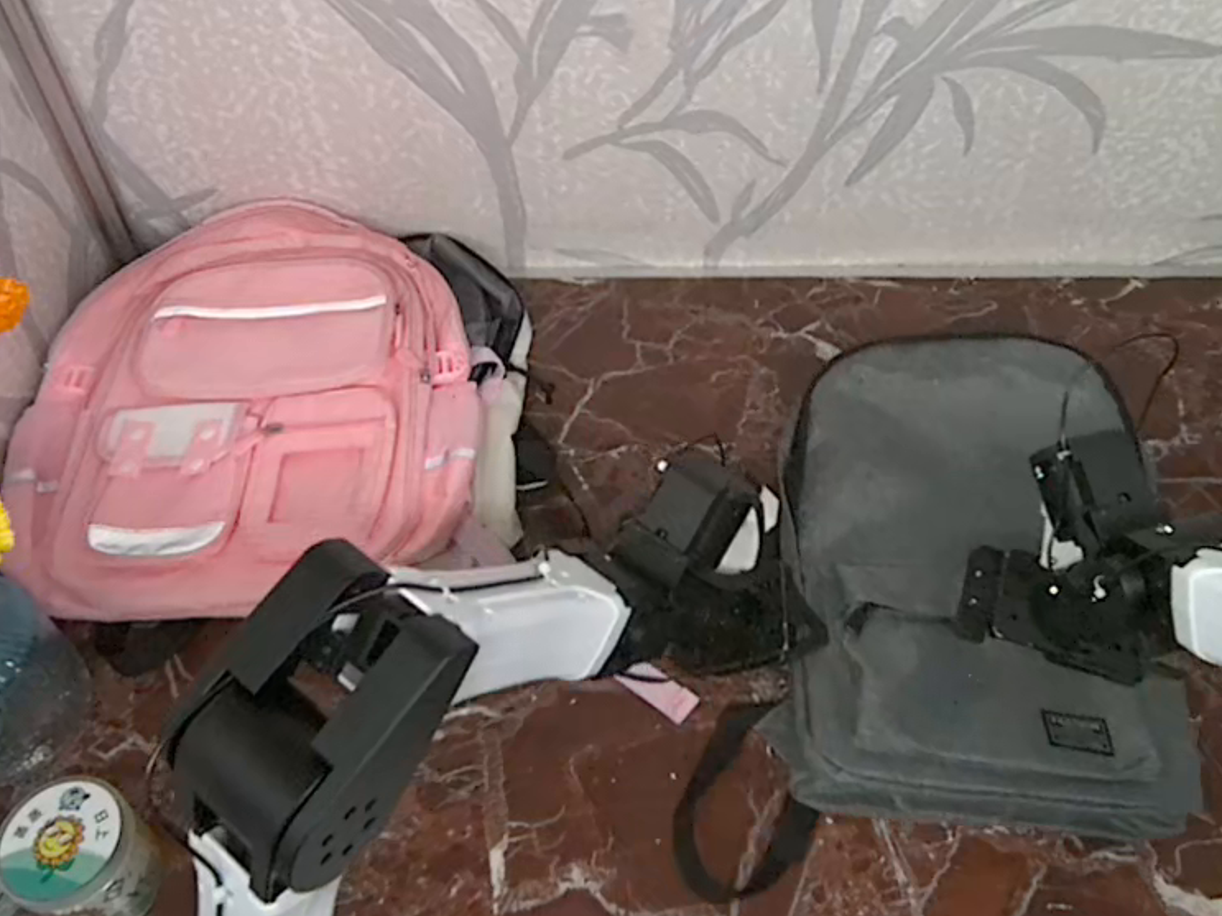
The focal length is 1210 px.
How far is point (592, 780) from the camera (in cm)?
90.3
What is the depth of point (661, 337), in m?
1.189
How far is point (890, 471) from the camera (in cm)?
103.4
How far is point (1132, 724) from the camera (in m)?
0.897
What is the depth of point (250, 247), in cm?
116.8
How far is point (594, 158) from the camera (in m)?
1.169
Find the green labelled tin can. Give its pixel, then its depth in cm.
(78, 854), 78.2 cm
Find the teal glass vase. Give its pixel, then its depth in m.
(22, 699), 0.952 m
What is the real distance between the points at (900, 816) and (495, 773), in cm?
29.9
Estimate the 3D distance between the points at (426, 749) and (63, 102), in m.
0.814
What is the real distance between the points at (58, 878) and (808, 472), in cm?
62.0
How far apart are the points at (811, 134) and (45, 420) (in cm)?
73.4
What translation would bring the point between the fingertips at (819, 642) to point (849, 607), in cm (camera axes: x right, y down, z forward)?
2.5, -2.4, 1.6
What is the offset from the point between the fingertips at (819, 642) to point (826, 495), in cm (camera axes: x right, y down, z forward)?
1.6, -10.5, 8.3
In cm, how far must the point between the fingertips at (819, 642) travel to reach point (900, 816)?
13.7
